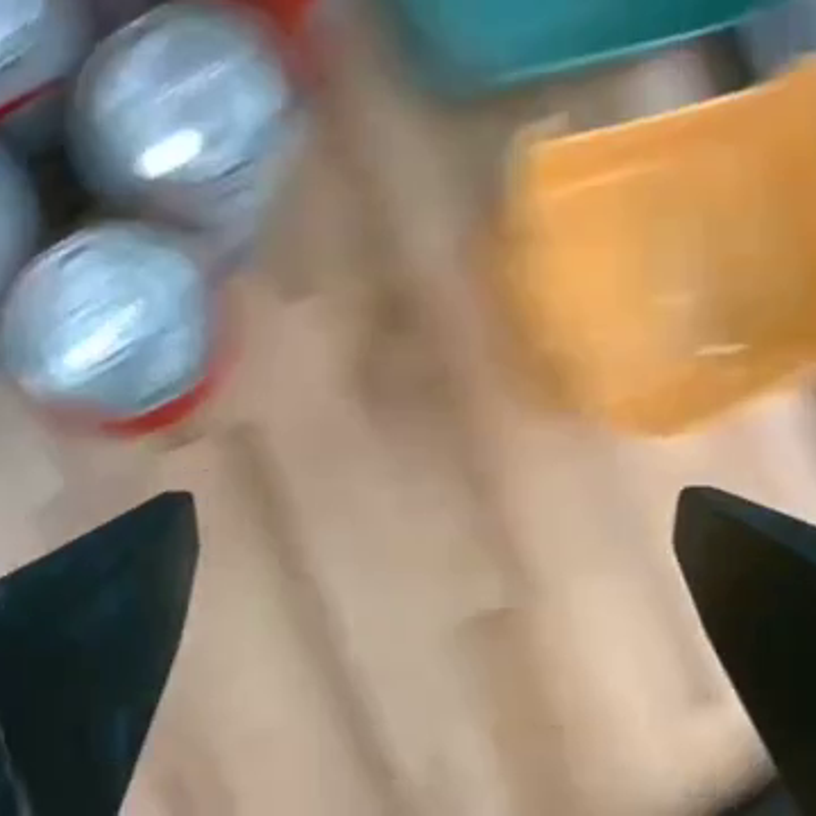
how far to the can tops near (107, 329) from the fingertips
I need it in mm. 134
